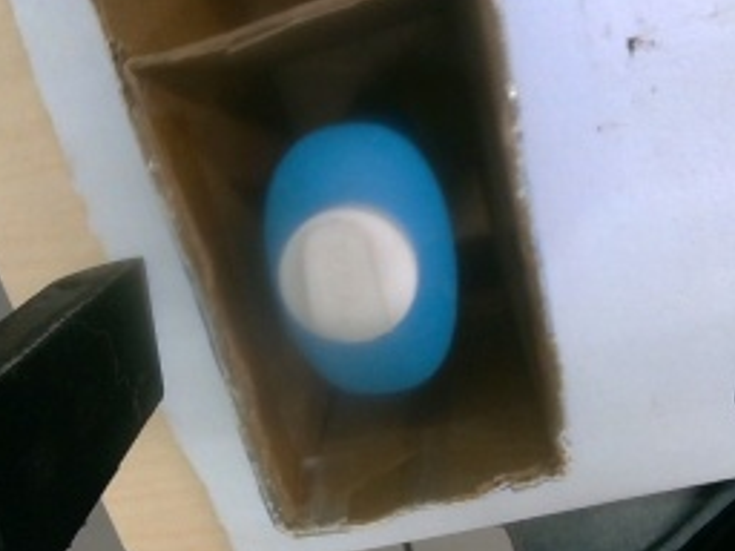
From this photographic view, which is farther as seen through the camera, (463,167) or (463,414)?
(463,167)

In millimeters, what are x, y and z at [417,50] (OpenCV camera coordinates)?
(25, -112, 308)

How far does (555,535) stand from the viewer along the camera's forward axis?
18.84 inches

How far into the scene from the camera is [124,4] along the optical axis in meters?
0.18

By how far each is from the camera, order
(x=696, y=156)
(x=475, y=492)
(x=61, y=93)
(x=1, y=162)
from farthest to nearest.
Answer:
(x=1, y=162) > (x=61, y=93) > (x=696, y=156) > (x=475, y=492)

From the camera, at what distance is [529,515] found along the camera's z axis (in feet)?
1.25

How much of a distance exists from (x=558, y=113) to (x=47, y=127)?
283 millimetres

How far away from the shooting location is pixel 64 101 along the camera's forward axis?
0.34m

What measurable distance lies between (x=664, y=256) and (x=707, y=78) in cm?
9.2

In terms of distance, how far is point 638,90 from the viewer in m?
0.31

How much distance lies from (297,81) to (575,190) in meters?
0.15

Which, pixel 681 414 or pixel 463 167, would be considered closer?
pixel 463 167

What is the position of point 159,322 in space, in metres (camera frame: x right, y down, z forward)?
(-0.123, 0.028, 0.372)

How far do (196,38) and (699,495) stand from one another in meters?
0.47

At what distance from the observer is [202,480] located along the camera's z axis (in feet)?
1.31

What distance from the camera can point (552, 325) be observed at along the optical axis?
1.129 ft

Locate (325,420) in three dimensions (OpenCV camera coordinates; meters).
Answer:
(-0.017, 0.060, 0.261)

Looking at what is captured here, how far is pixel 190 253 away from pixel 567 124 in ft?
0.71

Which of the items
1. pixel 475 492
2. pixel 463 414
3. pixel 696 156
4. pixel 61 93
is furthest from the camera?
pixel 61 93

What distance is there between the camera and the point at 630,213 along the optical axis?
12.72 inches

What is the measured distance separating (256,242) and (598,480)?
26.5cm

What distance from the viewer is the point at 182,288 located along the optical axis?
0.36 m
